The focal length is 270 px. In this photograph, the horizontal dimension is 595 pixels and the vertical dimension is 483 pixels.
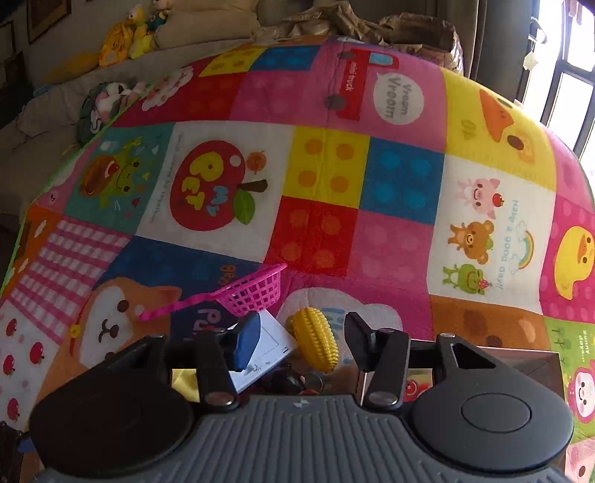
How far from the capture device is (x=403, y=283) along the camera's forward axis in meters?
0.317

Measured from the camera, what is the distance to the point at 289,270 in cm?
32.2

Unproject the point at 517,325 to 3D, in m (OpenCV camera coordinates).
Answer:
(0.268, 0.092, 0.258)

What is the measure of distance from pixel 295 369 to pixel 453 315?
0.184m

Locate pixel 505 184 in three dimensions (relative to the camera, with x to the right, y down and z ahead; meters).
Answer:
(0.281, -0.092, 0.298)

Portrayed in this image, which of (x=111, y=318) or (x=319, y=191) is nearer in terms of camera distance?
(x=111, y=318)

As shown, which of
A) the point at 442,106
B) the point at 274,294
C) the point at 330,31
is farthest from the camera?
the point at 330,31

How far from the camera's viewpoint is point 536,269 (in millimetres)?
301

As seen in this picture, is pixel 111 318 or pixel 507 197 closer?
pixel 111 318

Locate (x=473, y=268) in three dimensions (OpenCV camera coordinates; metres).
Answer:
(0.228, 0.023, 0.316)

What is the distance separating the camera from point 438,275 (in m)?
0.320

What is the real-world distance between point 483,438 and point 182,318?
0.924ft

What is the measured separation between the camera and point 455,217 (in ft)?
1.042

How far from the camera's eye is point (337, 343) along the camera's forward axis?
25.2cm

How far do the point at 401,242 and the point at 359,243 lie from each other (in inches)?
2.13

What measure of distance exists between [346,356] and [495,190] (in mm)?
291

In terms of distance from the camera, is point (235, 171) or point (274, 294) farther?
point (235, 171)

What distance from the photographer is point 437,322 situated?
26.8 centimetres

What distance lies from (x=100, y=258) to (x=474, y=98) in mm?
590

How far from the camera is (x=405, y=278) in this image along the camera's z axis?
321 millimetres

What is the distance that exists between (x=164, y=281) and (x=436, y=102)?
42.4 cm

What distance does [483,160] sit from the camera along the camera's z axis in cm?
30.3

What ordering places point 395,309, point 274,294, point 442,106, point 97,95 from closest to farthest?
point 274,294, point 395,309, point 442,106, point 97,95
